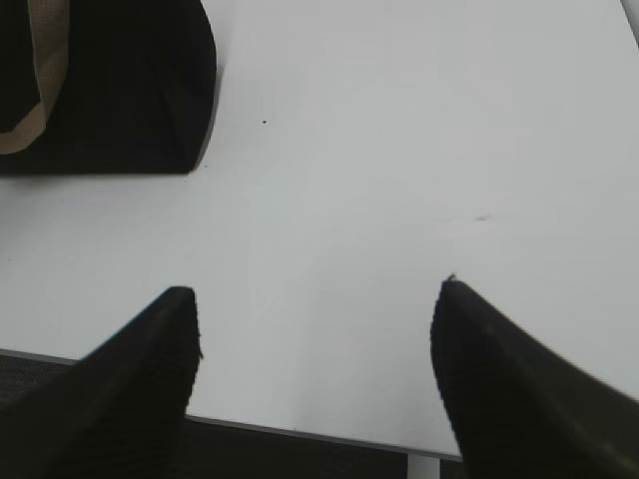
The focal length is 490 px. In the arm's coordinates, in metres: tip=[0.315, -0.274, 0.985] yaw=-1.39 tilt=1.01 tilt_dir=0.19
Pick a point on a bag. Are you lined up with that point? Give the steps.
Bag: at (131, 90)
Going straight down, the gripper lands at: (318, 463)
Gap right in the picture ≈ -0.133 m
Gap up in the picture ≈ 0.239 m
Picture right, in the arm's axes = (cos(yaw), sin(yaw)) = (cos(-1.39), sin(-1.39)) = (0.180, -0.984)
Picture up, in the arm's axes = (-sin(yaw), cos(yaw)) = (0.984, 0.180)
Move = gap right × picture right + gap up × picture up = -0.133 × (0.180, -0.984) + 0.239 × (0.984, 0.180) = (0.211, 0.174) m
Target = tip + move = (0.315, -0.274) + (0.211, 0.174) = (0.526, -0.100) m
Distance to move = √(0.211² + 0.174²) = 0.273 m
Lined up (within 0.02 m)? 0.273 ≥ 0.02, so no
